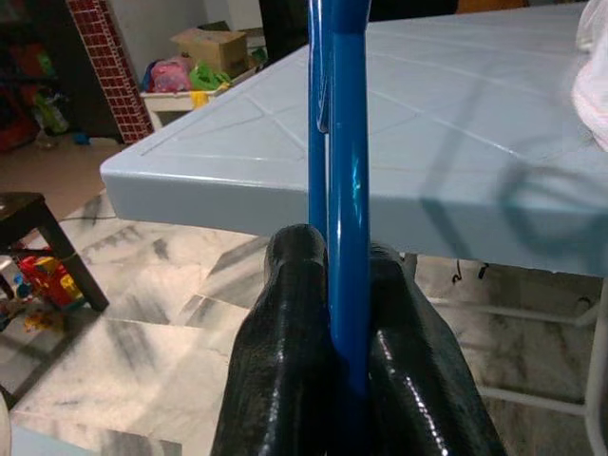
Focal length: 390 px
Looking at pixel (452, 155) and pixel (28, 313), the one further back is pixel (28, 313).
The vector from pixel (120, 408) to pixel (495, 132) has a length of 41 in.
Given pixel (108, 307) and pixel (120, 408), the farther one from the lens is pixel (108, 307).
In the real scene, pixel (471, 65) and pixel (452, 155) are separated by 10 in, point to point.
